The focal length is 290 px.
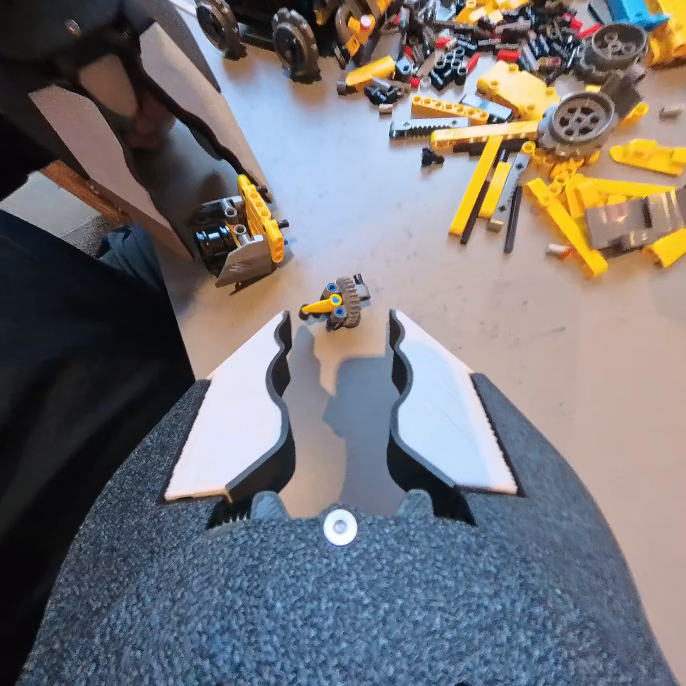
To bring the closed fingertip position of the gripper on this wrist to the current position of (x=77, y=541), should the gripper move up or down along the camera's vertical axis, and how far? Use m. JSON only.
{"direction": "down", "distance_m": 0.051}

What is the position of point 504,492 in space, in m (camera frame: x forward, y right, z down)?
(0.062, 0.035, 0.032)

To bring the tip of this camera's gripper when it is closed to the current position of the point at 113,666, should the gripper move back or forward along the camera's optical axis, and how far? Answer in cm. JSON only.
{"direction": "back", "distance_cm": 11.5}

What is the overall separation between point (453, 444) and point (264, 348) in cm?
7.0

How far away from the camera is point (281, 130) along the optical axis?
0.761 feet

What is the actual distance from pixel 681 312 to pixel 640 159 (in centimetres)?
9.8

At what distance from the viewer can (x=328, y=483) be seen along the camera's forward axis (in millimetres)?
167

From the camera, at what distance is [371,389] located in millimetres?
176

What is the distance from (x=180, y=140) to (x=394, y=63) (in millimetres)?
186

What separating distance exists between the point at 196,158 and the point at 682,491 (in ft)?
1.243

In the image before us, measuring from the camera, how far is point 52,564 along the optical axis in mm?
161

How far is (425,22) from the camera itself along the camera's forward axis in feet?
0.720

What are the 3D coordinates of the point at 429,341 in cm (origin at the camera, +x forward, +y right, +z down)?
(11.1, 3.3, -0.1)

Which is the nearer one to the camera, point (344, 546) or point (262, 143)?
point (344, 546)

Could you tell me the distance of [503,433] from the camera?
75mm

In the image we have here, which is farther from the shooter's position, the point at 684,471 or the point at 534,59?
the point at 534,59

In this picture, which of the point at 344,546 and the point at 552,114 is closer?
the point at 344,546

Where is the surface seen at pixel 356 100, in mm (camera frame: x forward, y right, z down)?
(226, 10, -191)

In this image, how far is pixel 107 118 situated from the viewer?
0.519ft

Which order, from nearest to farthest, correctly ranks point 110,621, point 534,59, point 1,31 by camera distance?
point 110,621 → point 1,31 → point 534,59

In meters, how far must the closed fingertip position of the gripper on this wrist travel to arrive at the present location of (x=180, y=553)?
0.119

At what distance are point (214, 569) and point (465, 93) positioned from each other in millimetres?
296

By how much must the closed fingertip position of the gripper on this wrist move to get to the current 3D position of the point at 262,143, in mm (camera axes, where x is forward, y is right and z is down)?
(79, -65, -147)

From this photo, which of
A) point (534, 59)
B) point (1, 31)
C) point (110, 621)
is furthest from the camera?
point (534, 59)

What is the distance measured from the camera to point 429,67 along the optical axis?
0.217m

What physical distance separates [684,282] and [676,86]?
0.138 meters

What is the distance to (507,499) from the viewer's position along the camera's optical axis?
2.38 inches
